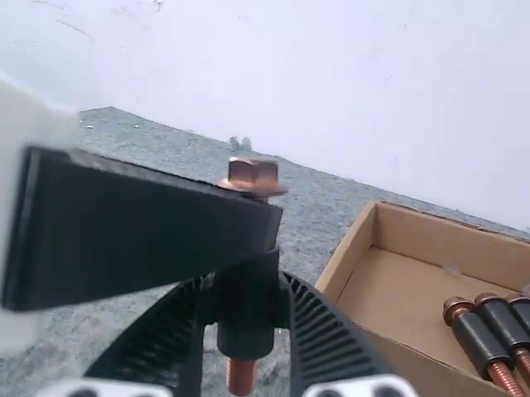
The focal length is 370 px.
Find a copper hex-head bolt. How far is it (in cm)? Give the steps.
Location: (486, 353)
Opposite edges: (470, 358), (496, 341)
Span in the image = sqrt((496 - 470)^2 + (358 - 341)^2) = 31 px
Physical span ≈ 1.7 cm
Depth = focal length * physical span / span in the image = 370 * 1.7 / 31 = 20.3 cm
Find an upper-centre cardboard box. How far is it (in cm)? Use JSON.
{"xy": [387, 277], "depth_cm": 27.8}
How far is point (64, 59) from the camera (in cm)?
68.7
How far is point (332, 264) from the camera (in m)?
0.223
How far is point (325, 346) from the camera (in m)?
0.089
